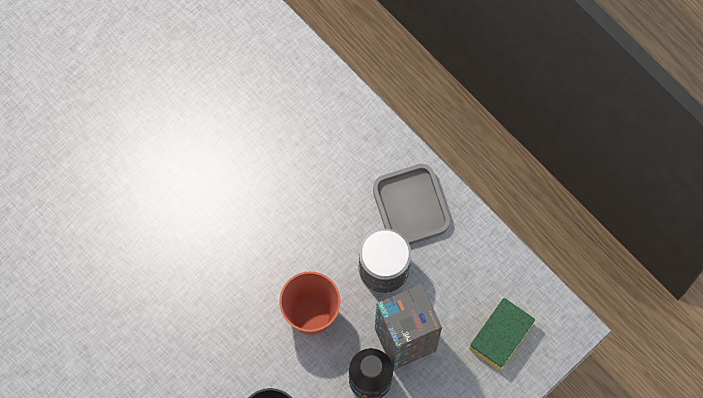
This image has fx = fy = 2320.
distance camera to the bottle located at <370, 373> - 10.6 feet
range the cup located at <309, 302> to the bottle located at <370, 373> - 0.6 feet
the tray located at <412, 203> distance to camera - 11.2 feet
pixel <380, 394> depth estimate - 10.8 feet
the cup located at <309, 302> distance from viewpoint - 11.1 feet
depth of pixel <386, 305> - 10.4 feet
